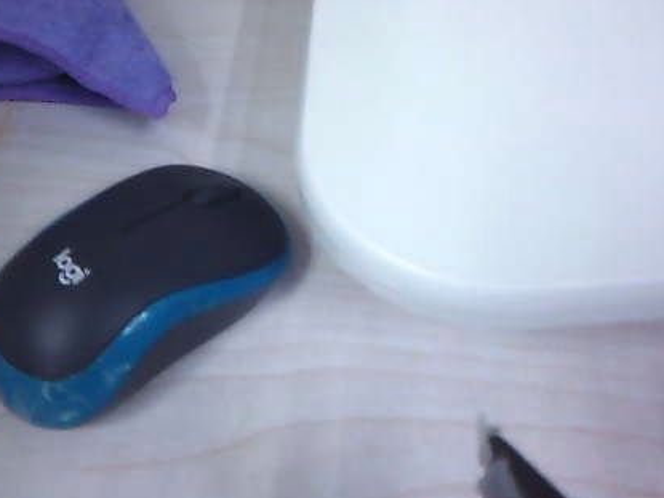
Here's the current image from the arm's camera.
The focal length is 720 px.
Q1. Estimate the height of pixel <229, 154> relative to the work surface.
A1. It's 0.000 m up.

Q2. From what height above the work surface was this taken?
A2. The camera is at 0.196 m.

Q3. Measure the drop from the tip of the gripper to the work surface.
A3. The drop is 0.100 m.

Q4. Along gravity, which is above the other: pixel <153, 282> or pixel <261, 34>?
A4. Pixel <153, 282> is higher.

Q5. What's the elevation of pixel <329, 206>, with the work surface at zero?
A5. Its height is 0.057 m.

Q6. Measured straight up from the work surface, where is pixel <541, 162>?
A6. It's 0.056 m up.

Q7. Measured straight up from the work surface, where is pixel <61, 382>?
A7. It's 0.024 m up.

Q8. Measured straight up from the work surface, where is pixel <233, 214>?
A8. Its height is 0.026 m.

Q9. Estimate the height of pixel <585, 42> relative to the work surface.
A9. It's 0.056 m up.

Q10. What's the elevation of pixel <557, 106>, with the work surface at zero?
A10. Its height is 0.056 m.

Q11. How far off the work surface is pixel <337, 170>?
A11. Its height is 0.056 m.

